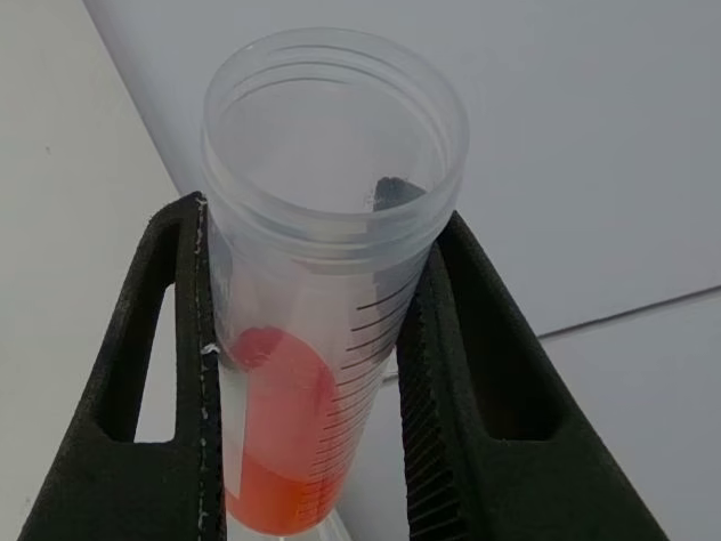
- Which is further off, pixel 588,506 or pixel 719,66?
(a) pixel 588,506
(b) pixel 719,66
- b
- Please estimate how far pixel 427,51 lies from pixel 599,31.
(a) 7.2 cm
(b) 4.9 cm
- a
- Which is further into the scene, pixel 288,308 or pixel 225,33?
(a) pixel 288,308
(b) pixel 225,33
- b
